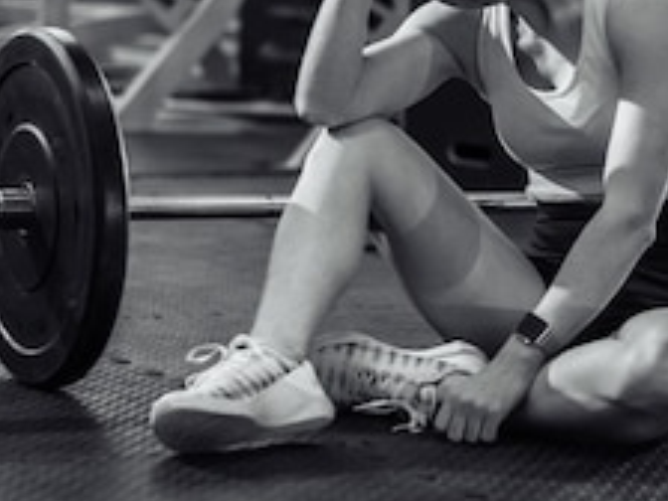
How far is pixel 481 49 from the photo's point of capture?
2.47 metres

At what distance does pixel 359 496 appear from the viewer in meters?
2.19

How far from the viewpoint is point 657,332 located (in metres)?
2.38

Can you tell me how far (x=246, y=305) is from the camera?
338 centimetres

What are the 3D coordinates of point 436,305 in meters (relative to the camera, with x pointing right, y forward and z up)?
(0.12, 2.52, -0.06)

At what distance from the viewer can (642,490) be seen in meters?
2.27

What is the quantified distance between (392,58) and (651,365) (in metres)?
0.44

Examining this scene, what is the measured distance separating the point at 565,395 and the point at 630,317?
12 cm

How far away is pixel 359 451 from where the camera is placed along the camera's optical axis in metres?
2.38

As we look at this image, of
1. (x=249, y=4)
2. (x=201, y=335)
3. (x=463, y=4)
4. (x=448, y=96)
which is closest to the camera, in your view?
(x=463, y=4)

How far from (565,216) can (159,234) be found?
1.69m

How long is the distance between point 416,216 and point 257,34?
4.73 meters

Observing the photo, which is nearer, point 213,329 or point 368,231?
point 368,231

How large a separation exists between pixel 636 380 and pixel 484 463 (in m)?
0.18

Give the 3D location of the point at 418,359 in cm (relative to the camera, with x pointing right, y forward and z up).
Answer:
(10, 251, -12)

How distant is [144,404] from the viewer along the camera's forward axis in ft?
8.56

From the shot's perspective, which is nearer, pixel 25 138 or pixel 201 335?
pixel 25 138

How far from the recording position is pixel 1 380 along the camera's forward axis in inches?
107

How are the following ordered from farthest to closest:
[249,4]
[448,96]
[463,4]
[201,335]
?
[249,4] → [448,96] → [201,335] → [463,4]

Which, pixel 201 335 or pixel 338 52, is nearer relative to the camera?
pixel 338 52

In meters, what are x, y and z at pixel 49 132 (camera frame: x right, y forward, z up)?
(-0.31, 2.46, 0.13)

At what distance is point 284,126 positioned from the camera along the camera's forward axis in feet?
21.0

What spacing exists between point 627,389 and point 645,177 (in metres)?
0.24
